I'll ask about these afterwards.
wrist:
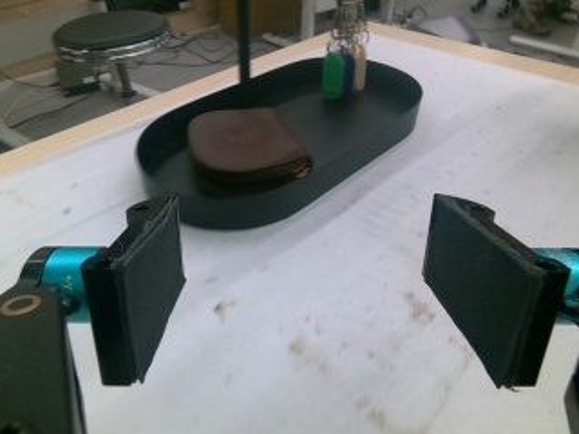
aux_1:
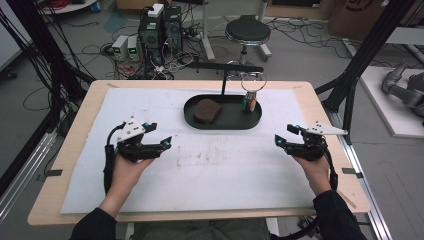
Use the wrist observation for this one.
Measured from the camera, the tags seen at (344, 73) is 40.4 cm away.
